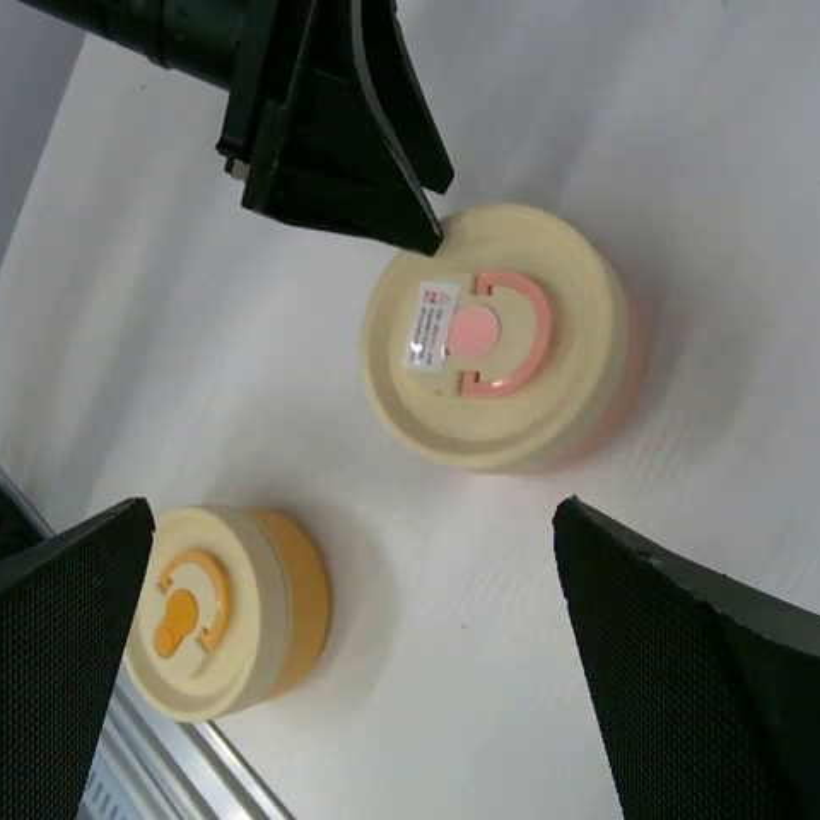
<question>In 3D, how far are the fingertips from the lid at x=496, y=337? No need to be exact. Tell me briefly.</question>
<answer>I'd put it at 152 millimetres.</answer>
